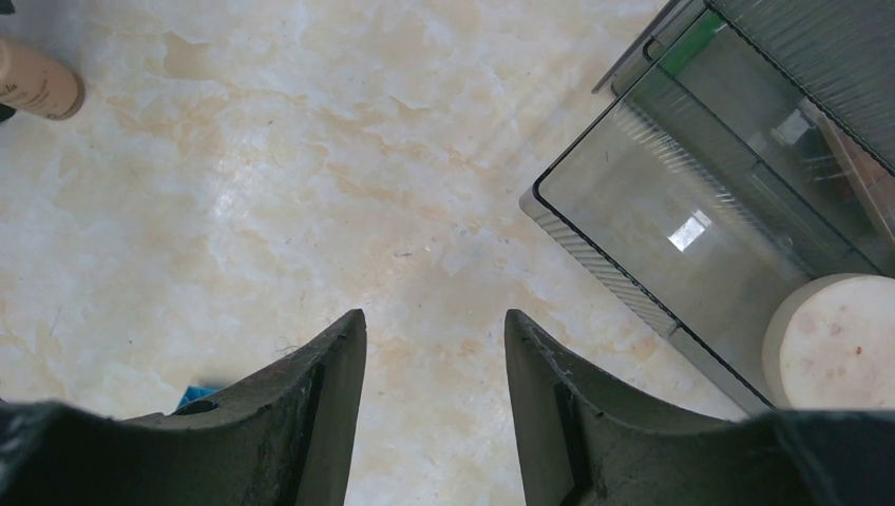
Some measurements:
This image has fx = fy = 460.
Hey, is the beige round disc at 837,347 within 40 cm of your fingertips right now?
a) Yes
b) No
a) Yes
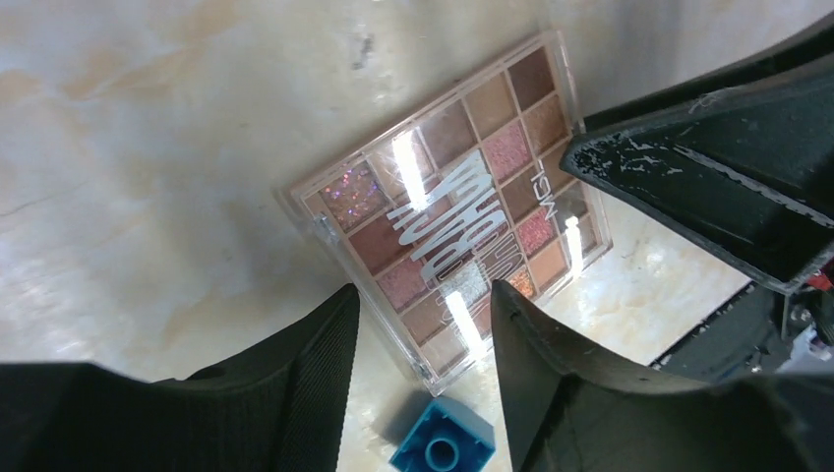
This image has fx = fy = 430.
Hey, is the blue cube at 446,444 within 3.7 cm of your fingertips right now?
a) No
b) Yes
a) No
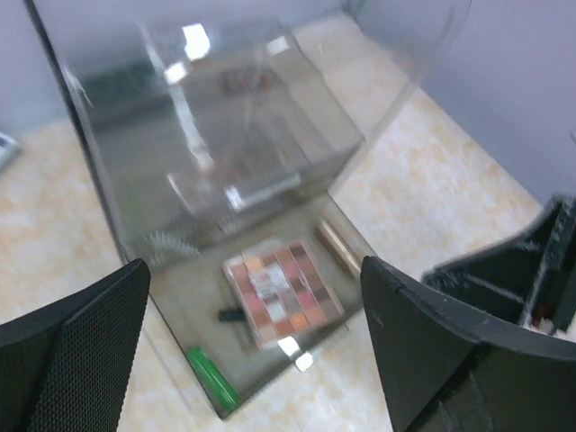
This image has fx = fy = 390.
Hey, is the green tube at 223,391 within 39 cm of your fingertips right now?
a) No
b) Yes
b) Yes
